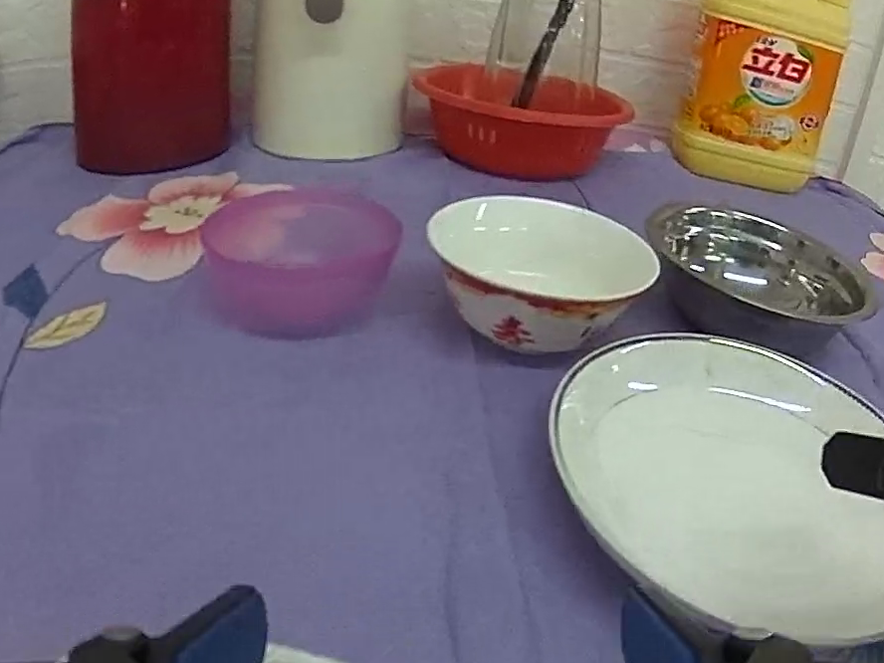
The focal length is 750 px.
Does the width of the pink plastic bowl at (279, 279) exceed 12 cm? No.
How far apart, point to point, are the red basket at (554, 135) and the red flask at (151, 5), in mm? Around 327 mm, point to point.
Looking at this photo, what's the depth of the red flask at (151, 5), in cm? 45.2 cm, roughly.
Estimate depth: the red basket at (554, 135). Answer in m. Approximately 0.539 m.
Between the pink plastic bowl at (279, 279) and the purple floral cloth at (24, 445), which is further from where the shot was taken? Farther: the pink plastic bowl
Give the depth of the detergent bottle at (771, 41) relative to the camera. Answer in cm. Looks like 57.5 cm.
